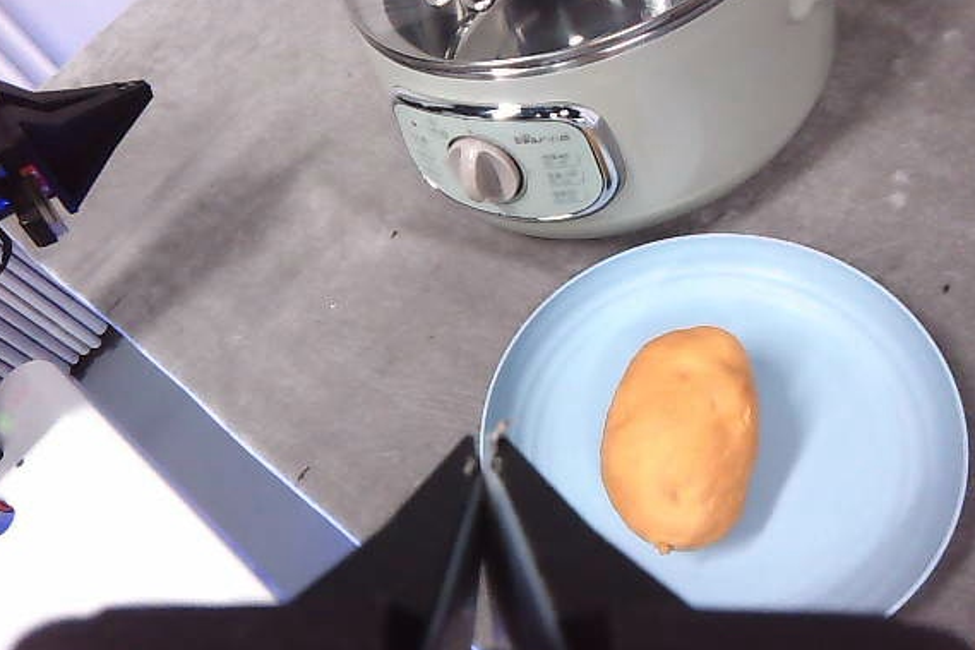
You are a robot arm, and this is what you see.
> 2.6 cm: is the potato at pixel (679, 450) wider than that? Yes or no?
Yes
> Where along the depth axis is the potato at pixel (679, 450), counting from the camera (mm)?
296 mm
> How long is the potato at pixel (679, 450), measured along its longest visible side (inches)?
3.4 in
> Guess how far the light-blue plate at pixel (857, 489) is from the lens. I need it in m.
0.320 m
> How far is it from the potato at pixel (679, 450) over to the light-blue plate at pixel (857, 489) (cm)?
8.5 cm
